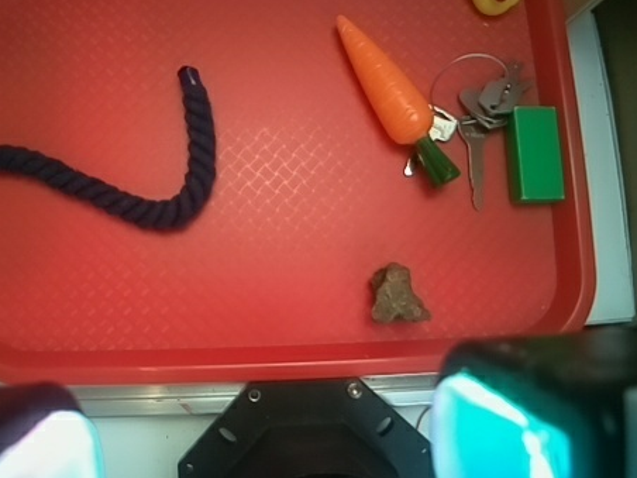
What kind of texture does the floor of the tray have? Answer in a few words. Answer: A raised crisscross pattern
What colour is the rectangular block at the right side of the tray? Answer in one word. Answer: Green
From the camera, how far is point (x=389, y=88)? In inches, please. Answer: 12.0 in.
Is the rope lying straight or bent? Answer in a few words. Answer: Bent in a curve
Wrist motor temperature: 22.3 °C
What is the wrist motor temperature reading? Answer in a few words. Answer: 22.3 °C
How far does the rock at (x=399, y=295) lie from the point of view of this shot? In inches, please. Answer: 11.6 in.
